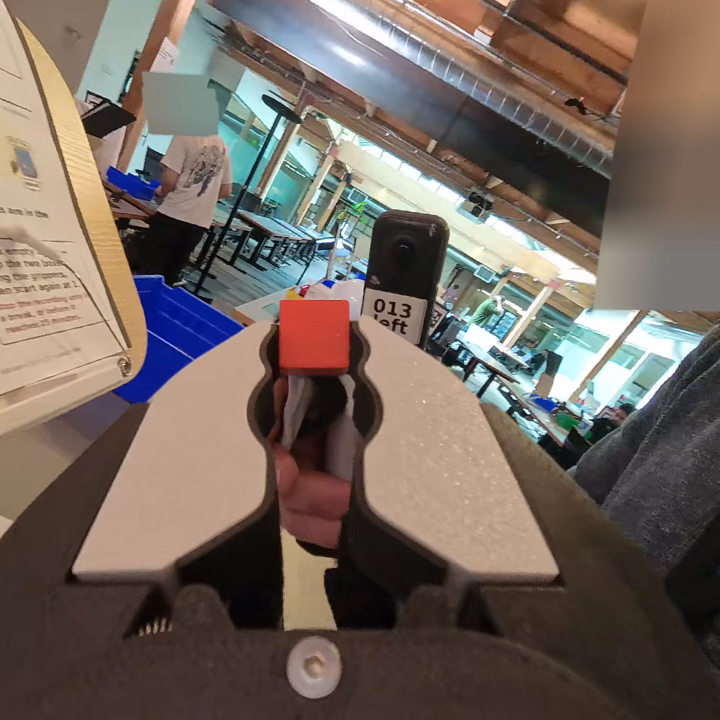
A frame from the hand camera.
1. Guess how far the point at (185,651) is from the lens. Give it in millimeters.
roughly 48mm
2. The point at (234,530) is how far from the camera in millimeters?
roughly 66mm
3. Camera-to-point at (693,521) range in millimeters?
roughly 273mm
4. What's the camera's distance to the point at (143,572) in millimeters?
roughly 59mm
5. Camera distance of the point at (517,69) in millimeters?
roughly 3710mm
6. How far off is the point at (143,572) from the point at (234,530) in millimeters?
roughly 13mm
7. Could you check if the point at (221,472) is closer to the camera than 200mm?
yes
